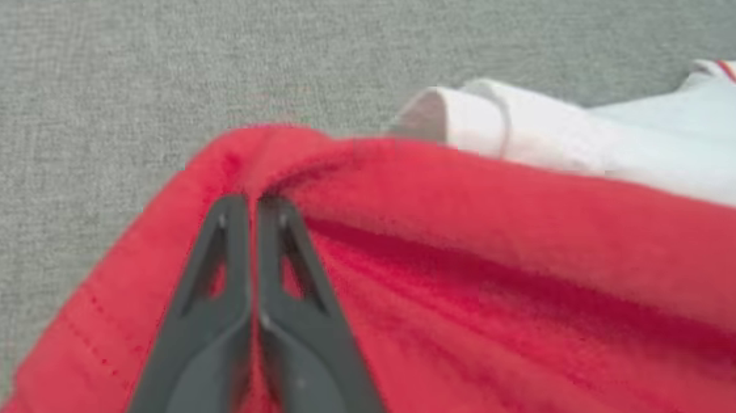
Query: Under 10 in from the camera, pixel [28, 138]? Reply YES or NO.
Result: YES.
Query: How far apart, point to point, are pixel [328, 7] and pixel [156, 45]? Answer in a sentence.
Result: I'd say 2.0 in.
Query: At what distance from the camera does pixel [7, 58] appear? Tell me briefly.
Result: Roughly 6.2 in from the viewpoint.
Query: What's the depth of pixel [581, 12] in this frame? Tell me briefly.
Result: Close to 7.6 in.
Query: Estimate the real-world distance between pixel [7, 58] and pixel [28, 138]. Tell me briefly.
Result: roughly 1.1 in
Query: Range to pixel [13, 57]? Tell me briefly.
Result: 6.2 in from the camera.
